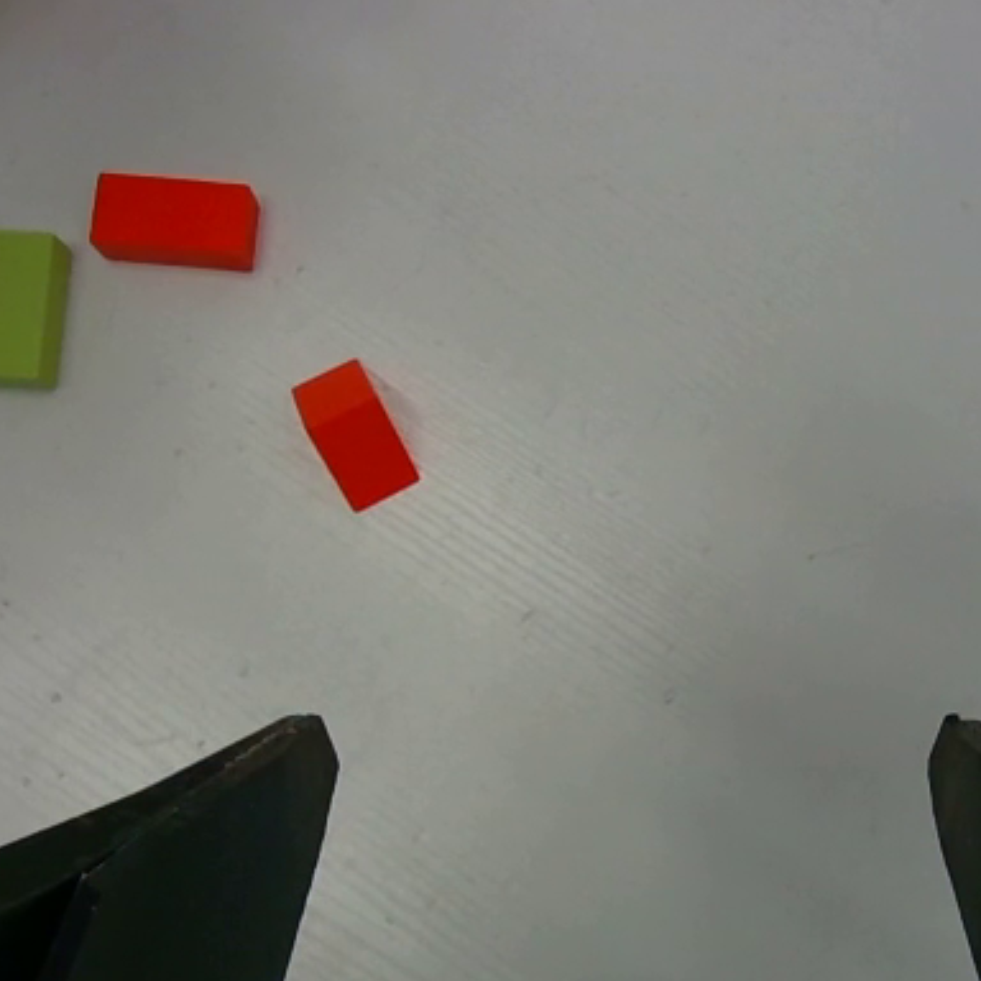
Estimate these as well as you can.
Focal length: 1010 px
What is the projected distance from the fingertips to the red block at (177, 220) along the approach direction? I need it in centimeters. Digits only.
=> 22.5
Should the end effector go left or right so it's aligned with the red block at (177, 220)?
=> left
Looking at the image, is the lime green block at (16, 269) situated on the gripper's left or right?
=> left
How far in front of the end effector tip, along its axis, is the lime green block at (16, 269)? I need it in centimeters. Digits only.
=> 20.9
